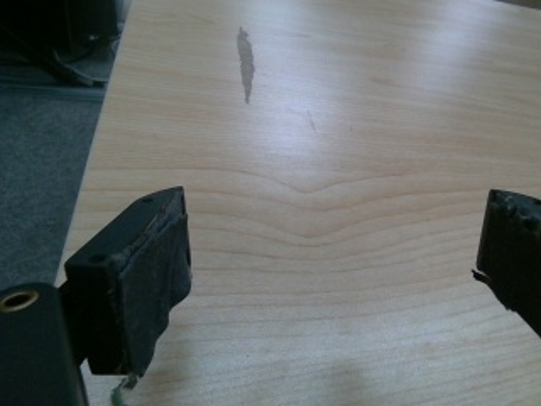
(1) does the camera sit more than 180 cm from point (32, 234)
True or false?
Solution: False.
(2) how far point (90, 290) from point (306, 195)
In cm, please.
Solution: 11.2 cm.
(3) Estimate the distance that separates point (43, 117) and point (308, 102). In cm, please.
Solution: 111.4 cm.
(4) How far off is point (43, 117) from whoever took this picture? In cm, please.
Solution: 108.9 cm.
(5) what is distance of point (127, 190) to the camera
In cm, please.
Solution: 15.0 cm.
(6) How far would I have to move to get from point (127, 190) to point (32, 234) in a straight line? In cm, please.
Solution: 84.1 cm.
